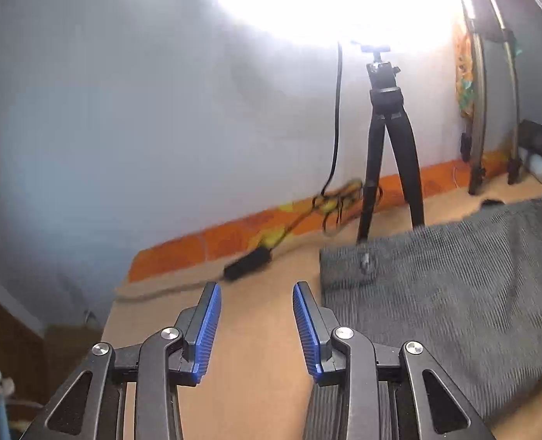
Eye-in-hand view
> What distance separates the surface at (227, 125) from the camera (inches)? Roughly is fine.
It's 12 inches away.
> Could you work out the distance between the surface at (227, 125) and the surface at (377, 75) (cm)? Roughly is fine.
approx 21 centimeters
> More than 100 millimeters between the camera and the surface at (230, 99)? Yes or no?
yes
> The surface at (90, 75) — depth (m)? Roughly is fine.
The depth is 0.23 meters.
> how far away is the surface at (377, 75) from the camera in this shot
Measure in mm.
The surface at (377, 75) sits about 167 millimeters away.
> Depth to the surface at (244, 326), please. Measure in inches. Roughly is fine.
I'd say 10 inches.
